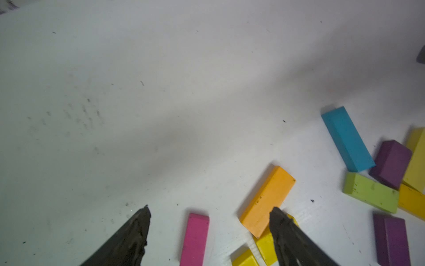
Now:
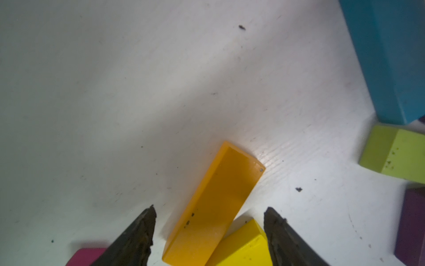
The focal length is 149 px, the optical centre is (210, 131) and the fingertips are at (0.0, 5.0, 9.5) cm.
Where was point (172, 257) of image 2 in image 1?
[246, 222]
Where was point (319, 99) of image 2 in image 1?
[318, 155]
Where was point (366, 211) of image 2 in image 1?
[352, 223]
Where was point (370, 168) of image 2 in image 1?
[347, 193]
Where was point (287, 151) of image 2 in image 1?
[304, 177]
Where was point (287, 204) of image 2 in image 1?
[307, 209]
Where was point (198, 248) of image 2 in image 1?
[260, 220]
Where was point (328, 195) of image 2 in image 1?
[328, 208]
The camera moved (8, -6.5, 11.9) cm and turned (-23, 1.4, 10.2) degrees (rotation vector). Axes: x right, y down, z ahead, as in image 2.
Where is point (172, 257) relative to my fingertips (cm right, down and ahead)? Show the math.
In image 1: (246, 222)
Lens distortion: small
With the camera's turn undone = (246, 222) rotated by (23, -1.4, -10.2) degrees = (246, 147)
Parallax in y = 147 - 257 = -110 px
Pixels from centre = 147 - 131 = 16 px
Depth = (focal length · move down - pixels from centre · move ahead) / parallax = (149 · (-6.5) - 16 · 11.9) / (-110) = (-968.5 - 190.4) / (-110) = -1158.9 / (-110) = 10.5 cm
Right of the camera ≈ -2.7 cm
Down from the camera ≈ 8.3 cm
Offset = (right, down, depth) - fingertips = (-2.7, 8.3, 10.5) - (0.0, 5.0, 9.5) = (-2.7, 3.3, 1.0) cm
If I closed now, would that point be between the fingertips? no
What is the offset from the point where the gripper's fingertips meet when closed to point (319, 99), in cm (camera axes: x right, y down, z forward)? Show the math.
In image 1: (318, 155)
Lens distortion: small, but non-square pixels can throw off triangulation
Estimated depth ≈ 10.1 cm
Right of the camera ≈ 7.4 cm
Down from the camera ≈ -2.0 cm
Offset = (right, down, depth) - fingertips = (7.4, -2.0, 10.1) - (0.0, 5.0, 9.5) = (7.4, -7.0, 0.6) cm
If I closed now, would that point be between the fingertips? no
